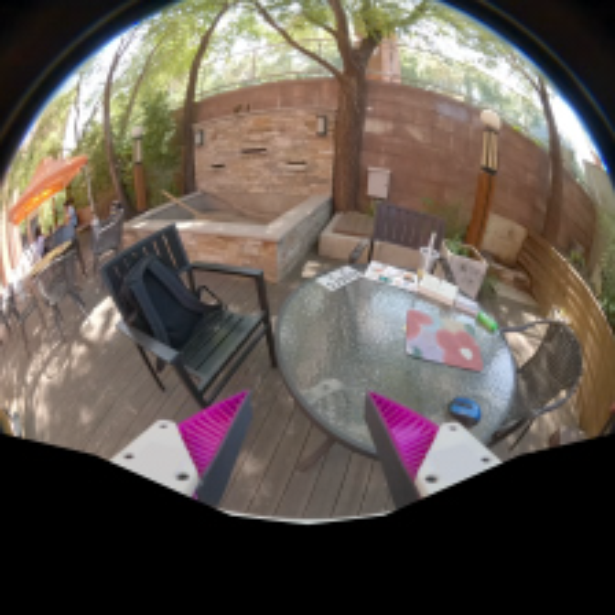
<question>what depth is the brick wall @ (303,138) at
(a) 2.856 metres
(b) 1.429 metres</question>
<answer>a</answer>
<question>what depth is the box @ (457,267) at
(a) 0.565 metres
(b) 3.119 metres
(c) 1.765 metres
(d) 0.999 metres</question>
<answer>c</answer>
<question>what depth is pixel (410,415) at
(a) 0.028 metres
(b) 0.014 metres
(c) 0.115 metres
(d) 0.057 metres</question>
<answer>c</answer>
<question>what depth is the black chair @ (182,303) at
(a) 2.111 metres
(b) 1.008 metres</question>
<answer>b</answer>
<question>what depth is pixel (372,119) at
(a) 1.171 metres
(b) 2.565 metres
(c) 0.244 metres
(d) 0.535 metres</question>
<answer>b</answer>
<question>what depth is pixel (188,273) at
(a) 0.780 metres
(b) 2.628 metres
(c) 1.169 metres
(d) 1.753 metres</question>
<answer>c</answer>
